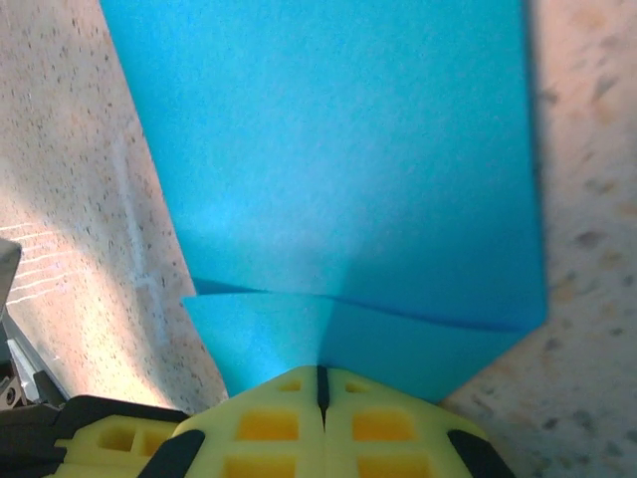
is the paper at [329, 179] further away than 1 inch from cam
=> Yes.
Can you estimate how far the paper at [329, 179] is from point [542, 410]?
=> 2.1 inches.
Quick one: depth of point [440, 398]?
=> 2.9 inches.
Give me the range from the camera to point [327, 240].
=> 3.2 inches.
